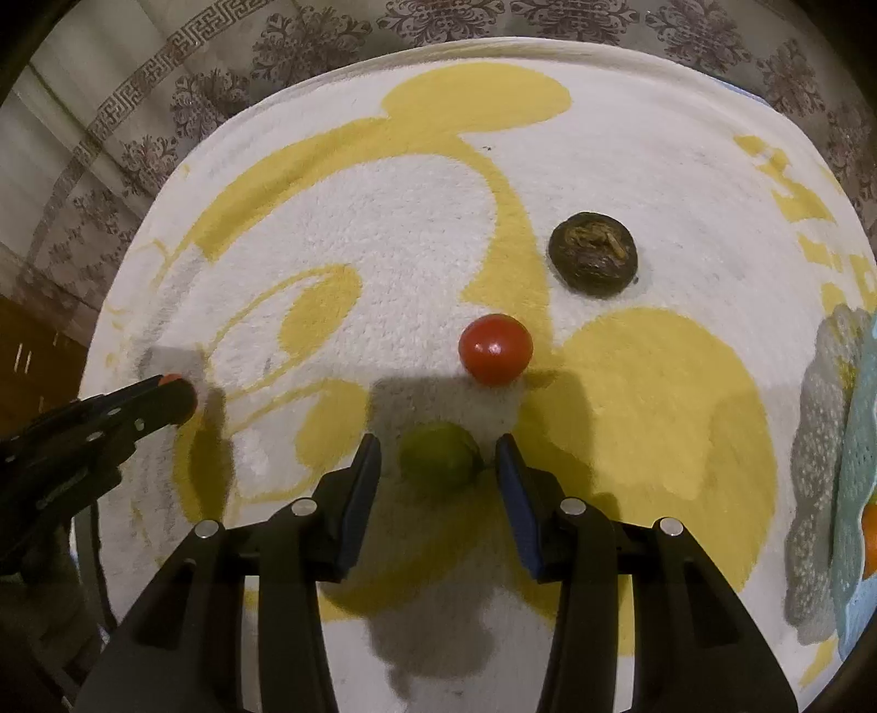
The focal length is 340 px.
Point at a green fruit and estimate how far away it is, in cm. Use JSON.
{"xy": [439, 459], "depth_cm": 11.0}
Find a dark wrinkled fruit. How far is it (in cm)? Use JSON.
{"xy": [592, 251], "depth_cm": 12.1}
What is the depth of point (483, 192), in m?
0.16
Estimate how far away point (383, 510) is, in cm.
13.1
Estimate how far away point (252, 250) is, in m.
0.19
